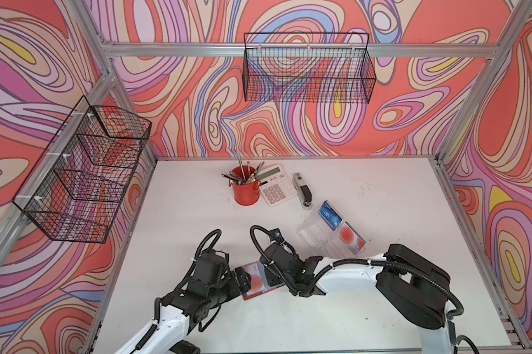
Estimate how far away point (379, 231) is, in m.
1.034
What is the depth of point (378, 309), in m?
0.863
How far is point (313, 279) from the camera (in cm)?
64.5
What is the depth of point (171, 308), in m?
0.585
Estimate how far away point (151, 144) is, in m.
1.220
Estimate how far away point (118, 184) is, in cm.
72.5
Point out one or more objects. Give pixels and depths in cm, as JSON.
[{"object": "black silver stapler", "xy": [305, 194], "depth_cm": 105.5}, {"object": "red pen cup", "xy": [245, 183], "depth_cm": 98.9}, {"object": "blue credit card", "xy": [328, 213], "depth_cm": 95.5}, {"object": "pens in cup", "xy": [244, 177], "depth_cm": 105.6}, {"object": "white calculator", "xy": [279, 189], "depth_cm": 111.4}]
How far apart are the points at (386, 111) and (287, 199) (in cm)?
49.5
